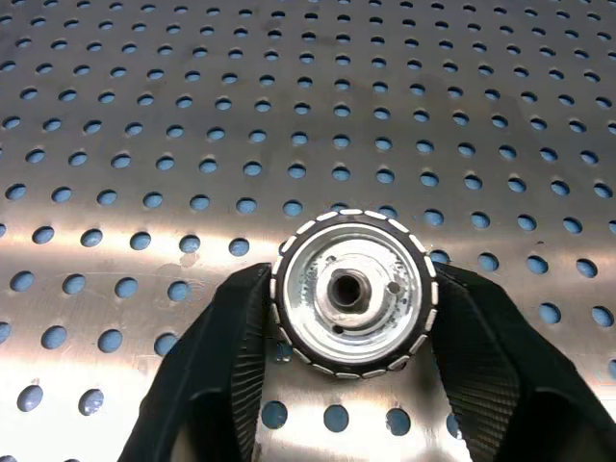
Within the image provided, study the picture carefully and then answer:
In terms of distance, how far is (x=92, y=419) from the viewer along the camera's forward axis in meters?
0.097

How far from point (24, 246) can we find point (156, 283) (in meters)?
0.046

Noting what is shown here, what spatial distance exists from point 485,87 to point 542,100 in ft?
0.080

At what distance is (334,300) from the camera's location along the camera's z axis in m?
0.094

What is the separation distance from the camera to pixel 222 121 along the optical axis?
5.86 inches

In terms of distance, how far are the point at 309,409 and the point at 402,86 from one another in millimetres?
132

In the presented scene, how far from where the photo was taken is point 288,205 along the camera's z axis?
0.430 feet

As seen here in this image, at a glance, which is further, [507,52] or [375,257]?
[507,52]

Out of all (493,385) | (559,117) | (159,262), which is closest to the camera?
(493,385)

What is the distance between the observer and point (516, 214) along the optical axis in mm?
132

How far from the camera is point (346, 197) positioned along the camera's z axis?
0.430ft

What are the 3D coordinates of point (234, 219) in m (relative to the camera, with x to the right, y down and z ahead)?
(-0.023, -0.004, 0.127)

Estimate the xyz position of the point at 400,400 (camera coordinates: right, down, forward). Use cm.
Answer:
(2.6, 4.5, 10.0)

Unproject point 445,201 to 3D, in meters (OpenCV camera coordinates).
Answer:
(0.050, -0.010, 0.133)

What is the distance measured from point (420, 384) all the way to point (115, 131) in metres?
0.139

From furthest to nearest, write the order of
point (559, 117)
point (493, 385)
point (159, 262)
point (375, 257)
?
point (559, 117)
point (159, 262)
point (375, 257)
point (493, 385)

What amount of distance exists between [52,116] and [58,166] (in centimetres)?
2.8

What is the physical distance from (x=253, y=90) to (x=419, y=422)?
133mm

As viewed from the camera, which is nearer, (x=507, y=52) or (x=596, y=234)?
(x=596, y=234)

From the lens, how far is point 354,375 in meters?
0.091

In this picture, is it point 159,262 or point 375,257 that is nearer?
point 375,257

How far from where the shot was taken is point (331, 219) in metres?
0.099

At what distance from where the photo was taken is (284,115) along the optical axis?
5.92 inches
